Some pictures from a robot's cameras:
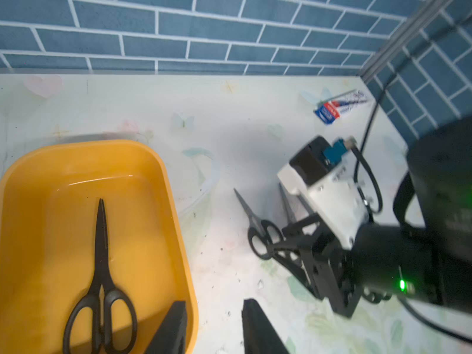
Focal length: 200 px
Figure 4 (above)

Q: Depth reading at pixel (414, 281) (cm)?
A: 14.5 cm
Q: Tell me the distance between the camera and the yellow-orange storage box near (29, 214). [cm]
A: 20.1 cm
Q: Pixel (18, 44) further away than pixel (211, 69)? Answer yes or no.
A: No
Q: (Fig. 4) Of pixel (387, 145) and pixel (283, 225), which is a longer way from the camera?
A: Pixel (387, 145)
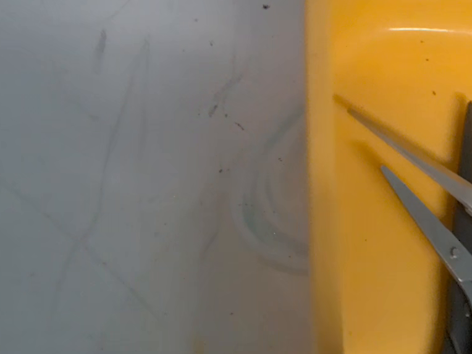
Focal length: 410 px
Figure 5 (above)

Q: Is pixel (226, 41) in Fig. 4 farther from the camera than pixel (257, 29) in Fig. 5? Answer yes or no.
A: Yes
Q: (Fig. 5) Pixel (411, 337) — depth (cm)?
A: 13.9 cm
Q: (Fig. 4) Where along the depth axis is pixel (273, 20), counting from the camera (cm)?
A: 42.8 cm
